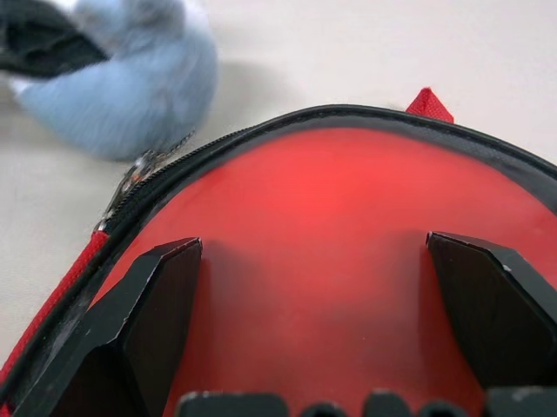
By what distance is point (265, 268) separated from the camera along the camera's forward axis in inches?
4.06

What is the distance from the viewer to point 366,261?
10.2cm

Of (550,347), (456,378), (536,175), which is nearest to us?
(550,347)

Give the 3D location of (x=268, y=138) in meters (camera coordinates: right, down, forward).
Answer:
(-0.002, -0.027, 0.132)

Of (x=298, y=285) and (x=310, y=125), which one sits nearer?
(x=298, y=285)

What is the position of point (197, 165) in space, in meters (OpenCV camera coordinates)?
(-0.028, -0.016, 0.126)

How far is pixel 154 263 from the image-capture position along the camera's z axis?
2.92 inches

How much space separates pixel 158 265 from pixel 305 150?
0.243 feet

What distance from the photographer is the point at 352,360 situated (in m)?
0.088

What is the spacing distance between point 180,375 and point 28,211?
0.325 feet

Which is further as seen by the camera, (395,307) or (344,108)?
(344,108)

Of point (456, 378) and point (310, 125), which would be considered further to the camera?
point (310, 125)

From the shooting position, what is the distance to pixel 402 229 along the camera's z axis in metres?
0.108

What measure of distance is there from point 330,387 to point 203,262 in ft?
0.165

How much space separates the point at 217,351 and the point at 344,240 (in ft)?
0.160

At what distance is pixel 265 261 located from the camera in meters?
0.105

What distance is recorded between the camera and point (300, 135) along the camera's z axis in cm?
13.2

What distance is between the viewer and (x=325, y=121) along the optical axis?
0.461ft

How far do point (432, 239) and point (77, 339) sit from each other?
0.092 metres

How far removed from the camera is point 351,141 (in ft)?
0.426

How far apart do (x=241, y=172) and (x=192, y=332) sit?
2.24 inches

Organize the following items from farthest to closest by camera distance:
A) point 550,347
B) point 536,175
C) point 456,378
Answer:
point 536,175 > point 456,378 > point 550,347

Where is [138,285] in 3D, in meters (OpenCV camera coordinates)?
(-0.027, 0.015, 0.068)
